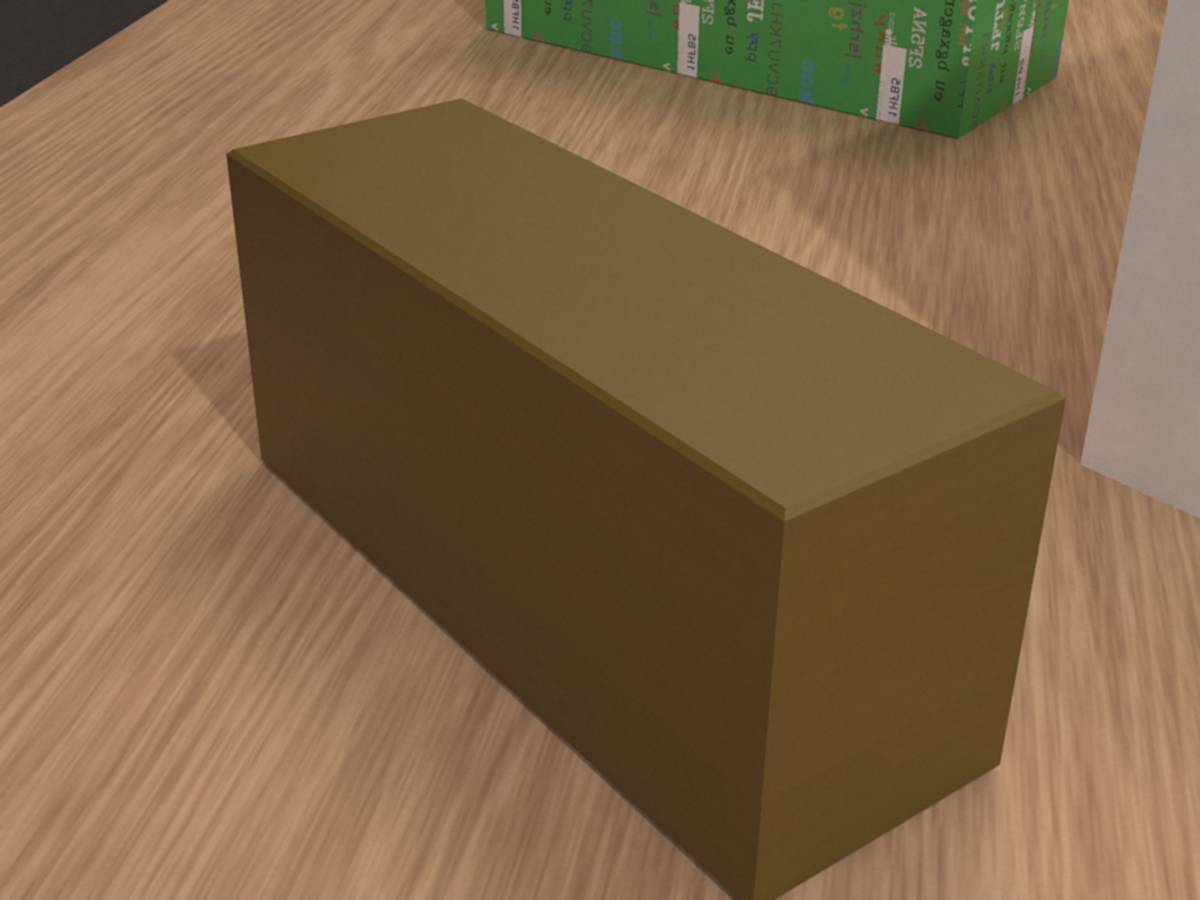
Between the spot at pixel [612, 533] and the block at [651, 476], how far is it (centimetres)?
roughly 1.4 centimeters
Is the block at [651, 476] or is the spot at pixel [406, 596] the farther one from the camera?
The spot at pixel [406, 596] is farther.
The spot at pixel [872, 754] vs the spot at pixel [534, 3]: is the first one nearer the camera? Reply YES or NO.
YES
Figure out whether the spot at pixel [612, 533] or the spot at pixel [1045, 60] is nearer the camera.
Going with the spot at pixel [612, 533].
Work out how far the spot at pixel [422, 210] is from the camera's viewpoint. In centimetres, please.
Close to 24.5 centimeters.
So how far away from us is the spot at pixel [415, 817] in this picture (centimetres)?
It's roughly 22.0 centimeters from the lens.
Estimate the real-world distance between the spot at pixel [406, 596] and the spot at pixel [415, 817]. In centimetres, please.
I'd say 5.1 centimeters.
